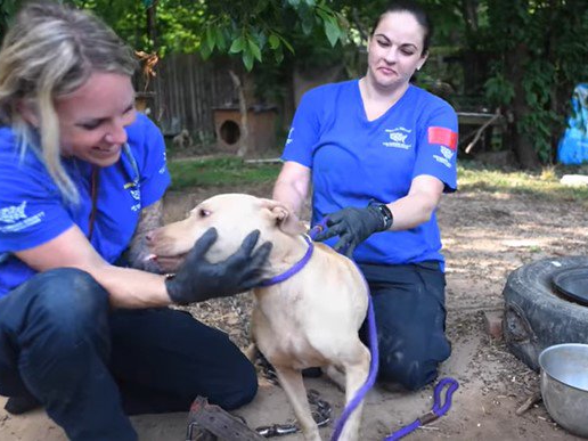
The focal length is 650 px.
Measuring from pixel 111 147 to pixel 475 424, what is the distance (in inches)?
74.1

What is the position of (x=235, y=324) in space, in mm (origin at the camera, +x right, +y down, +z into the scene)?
(-343, 606, 3768)

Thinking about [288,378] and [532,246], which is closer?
[288,378]

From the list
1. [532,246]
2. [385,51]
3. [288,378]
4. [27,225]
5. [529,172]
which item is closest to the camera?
[27,225]

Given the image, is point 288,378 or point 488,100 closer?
point 288,378

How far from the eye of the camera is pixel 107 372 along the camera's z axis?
215 cm

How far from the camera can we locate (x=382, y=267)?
3206 millimetres

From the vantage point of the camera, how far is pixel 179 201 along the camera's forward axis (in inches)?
265

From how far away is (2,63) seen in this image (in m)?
2.00

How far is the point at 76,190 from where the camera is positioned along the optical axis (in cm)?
222

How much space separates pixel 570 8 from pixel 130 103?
878cm

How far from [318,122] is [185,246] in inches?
53.5

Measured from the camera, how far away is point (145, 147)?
8.60 feet

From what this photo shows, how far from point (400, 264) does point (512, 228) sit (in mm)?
3072

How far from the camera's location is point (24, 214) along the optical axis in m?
2.05

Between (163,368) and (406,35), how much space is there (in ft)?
6.06

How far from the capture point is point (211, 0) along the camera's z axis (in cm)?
388

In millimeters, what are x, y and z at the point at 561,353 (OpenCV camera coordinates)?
(1165, 581, 2838)

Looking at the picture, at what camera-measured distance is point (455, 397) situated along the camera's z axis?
2.97 meters

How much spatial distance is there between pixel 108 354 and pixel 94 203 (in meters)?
0.56

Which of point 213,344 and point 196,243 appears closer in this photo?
point 196,243

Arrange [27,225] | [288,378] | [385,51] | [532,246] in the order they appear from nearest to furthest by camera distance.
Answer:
[27,225] → [288,378] → [385,51] → [532,246]

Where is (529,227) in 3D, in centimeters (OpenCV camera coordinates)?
(215, 6, 595)
